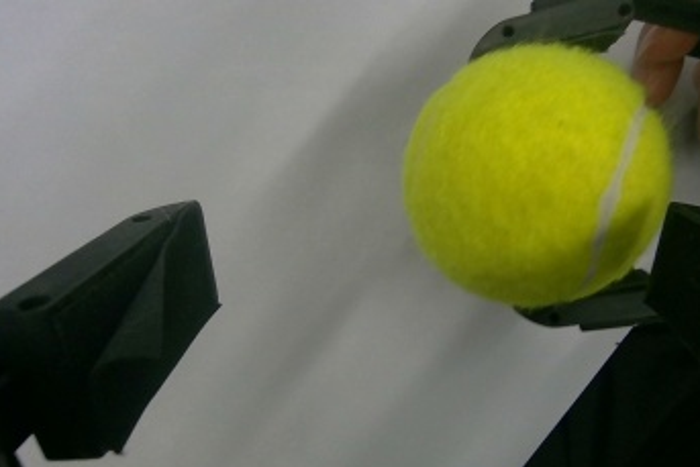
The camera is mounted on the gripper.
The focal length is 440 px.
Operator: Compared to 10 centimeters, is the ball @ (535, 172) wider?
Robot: no
